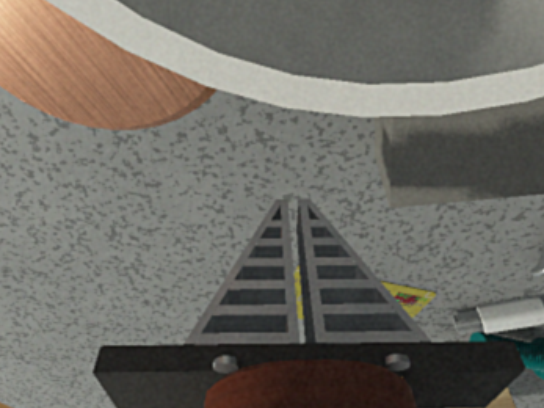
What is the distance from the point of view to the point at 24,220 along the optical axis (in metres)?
0.208

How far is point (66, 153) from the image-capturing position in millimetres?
175

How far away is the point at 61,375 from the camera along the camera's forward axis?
0.345 metres

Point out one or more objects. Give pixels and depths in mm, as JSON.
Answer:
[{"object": "plug", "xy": [502, 316], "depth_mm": 249}, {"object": "bolt", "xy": [543, 357], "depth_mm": 271}, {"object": "block", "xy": [533, 140], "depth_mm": 130}]

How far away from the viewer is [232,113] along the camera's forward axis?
15.9cm

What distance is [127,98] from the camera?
0.114 m

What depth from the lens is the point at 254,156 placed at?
17.5 cm

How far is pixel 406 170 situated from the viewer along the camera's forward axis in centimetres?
14.0
